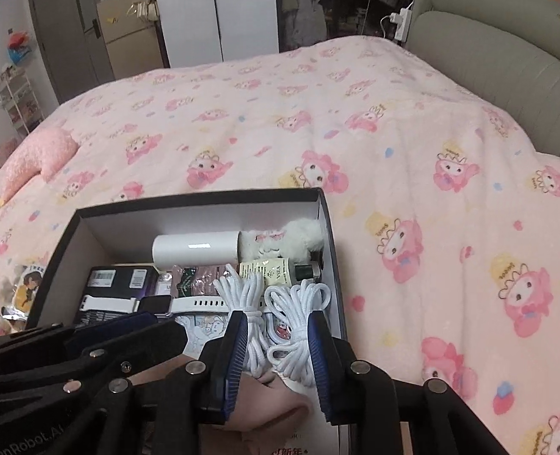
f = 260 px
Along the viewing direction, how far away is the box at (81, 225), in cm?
25.9 centimetres
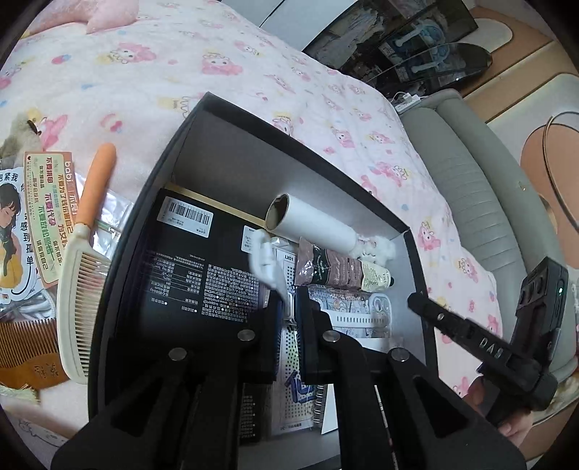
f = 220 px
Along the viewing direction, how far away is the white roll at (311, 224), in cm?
22.0 centimetres
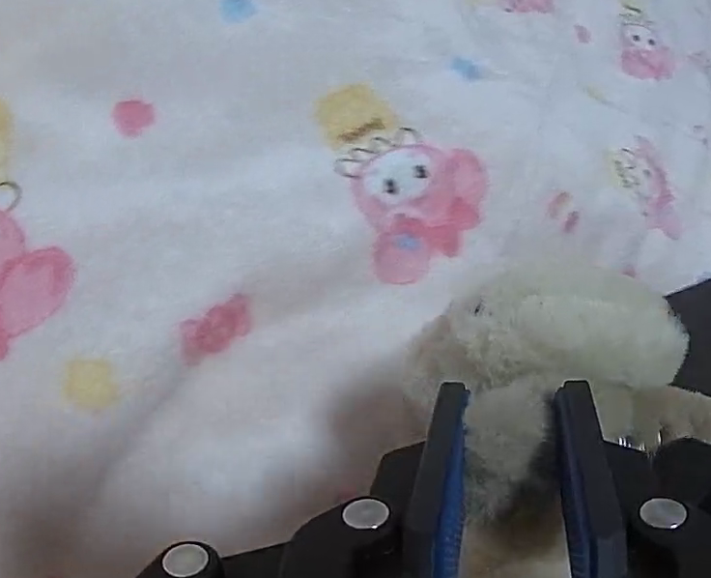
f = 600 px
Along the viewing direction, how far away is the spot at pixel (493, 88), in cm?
33.1 centimetres
